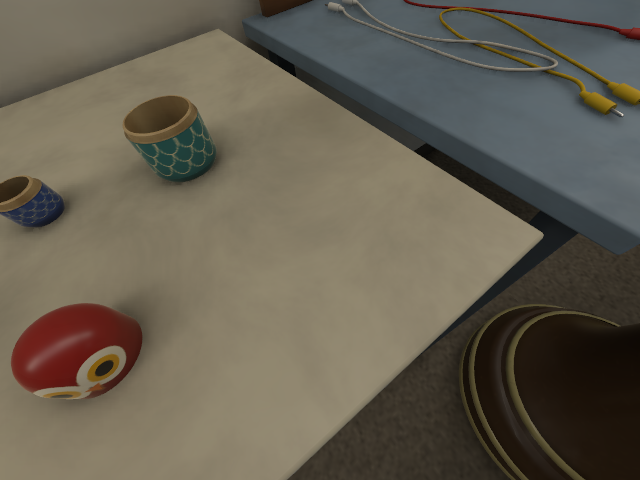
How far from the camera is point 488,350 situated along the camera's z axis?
78.6 cm

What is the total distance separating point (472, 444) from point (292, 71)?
114.9 centimetres

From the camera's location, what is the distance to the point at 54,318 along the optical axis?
16.1cm

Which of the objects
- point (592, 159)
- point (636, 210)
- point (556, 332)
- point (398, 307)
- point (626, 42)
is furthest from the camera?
point (556, 332)

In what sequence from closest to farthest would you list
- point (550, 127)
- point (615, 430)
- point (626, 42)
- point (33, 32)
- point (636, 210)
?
point (636, 210) < point (550, 127) < point (626, 42) < point (33, 32) < point (615, 430)

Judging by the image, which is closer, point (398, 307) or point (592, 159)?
point (398, 307)

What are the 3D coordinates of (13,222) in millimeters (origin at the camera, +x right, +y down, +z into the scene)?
(-322, -18, 278)

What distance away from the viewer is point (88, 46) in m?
0.45

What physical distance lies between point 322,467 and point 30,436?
0.87 meters

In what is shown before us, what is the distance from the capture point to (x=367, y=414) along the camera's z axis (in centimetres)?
86.3

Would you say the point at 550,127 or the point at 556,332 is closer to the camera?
the point at 550,127

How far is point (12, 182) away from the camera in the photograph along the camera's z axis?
0.26m

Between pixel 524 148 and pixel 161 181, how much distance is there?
0.39 m

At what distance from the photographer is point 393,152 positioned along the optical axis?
285 mm

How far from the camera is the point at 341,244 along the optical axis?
8.96 inches

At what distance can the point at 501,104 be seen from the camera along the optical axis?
31.3cm

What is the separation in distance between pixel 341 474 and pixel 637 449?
68.1cm

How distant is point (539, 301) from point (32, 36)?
1518mm

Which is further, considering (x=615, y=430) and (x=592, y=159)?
(x=615, y=430)

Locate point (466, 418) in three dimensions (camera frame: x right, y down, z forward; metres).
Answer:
(0.462, 0.563, 0.834)

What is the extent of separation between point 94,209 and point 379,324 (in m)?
0.31

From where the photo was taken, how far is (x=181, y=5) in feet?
1.60

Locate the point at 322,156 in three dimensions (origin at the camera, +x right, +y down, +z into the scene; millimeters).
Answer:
(3, -92, 291)
